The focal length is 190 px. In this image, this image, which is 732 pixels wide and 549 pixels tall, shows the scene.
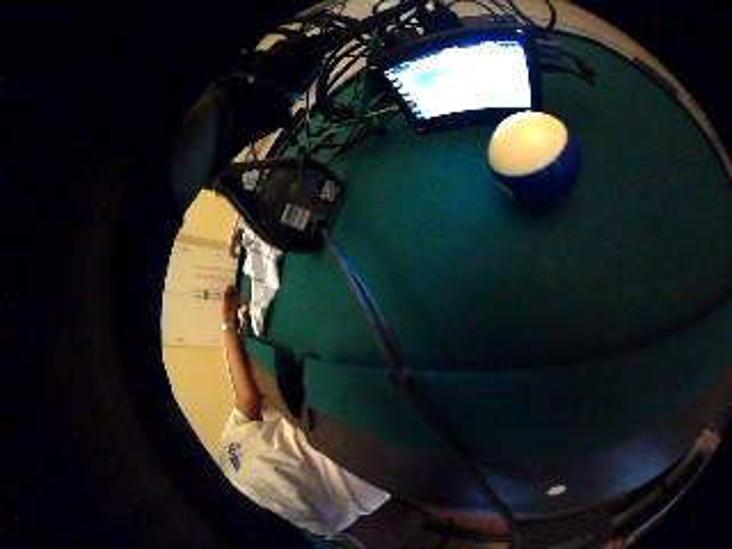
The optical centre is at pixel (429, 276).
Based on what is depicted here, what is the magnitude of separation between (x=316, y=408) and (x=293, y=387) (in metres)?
0.160

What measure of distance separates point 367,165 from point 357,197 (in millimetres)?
49

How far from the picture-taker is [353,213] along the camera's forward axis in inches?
7.97

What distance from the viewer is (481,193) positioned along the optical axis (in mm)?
133

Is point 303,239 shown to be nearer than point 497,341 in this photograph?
No

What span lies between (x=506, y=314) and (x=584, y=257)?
0.065m

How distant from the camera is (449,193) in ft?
0.483

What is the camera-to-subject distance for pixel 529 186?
7.7 centimetres

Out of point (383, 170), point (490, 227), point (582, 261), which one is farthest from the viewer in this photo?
point (383, 170)

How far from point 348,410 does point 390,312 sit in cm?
9.2

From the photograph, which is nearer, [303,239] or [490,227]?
[490,227]

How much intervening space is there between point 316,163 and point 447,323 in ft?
0.741

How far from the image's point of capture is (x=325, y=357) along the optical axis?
19.9cm

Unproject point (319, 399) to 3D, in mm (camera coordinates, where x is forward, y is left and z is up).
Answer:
(131, 104, -115)

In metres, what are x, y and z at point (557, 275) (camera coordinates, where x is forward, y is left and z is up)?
(0.100, -0.080, 0.001)

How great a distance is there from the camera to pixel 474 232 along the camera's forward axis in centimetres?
13.3

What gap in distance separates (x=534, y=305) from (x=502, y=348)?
0.116 feet

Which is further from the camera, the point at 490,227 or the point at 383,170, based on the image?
the point at 383,170

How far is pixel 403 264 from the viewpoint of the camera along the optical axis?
159mm

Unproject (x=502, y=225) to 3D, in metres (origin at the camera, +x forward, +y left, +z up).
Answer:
(0.123, -0.051, 0.037)

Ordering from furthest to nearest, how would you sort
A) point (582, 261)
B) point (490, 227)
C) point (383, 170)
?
point (383, 170) → point (490, 227) → point (582, 261)

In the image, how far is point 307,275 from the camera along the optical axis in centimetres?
23.7

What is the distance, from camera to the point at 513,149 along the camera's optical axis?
7.2 cm
